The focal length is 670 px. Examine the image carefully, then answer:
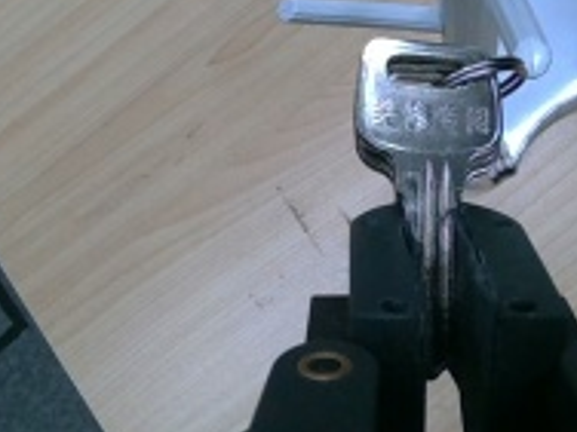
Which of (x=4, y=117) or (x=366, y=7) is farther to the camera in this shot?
(x=4, y=117)

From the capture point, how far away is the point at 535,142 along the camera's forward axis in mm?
322

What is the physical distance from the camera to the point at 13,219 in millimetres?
388

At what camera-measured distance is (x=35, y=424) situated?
3.411ft

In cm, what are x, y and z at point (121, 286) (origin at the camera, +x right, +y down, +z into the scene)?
(-8.7, 3.8, 36.6)

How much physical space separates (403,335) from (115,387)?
0.31 meters

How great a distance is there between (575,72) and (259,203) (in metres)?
0.17

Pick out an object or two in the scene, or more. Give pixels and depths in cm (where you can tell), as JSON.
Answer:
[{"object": "silver key", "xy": [428, 157], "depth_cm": 9.7}, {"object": "small ring", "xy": [477, 75]}, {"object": "short peg", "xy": [507, 7]}]

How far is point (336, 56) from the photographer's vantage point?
0.35 m

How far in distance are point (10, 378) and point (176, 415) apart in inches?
32.00

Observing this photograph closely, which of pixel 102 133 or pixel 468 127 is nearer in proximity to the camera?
pixel 468 127

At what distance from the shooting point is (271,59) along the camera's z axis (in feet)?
1.19

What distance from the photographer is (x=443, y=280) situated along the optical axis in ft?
0.31

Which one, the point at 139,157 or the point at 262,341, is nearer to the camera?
the point at 262,341

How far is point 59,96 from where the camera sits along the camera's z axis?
0.39m

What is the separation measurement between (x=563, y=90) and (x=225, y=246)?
18.7cm

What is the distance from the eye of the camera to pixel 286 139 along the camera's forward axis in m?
0.35

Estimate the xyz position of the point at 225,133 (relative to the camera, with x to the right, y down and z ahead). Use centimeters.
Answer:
(-3.2, -4.4, 36.4)
